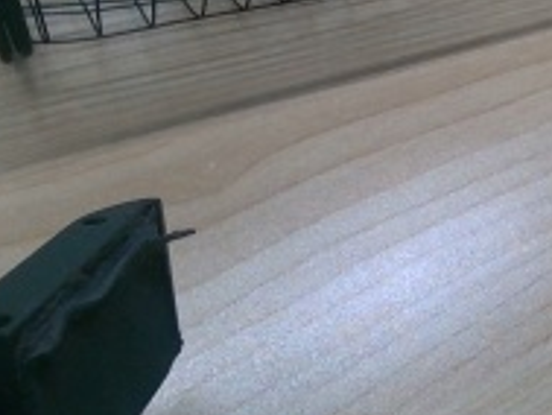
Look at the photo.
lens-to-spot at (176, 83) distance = 7.0 inches
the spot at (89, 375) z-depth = 3.1 inches
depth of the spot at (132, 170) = 6.3 inches
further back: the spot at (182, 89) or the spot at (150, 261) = the spot at (182, 89)
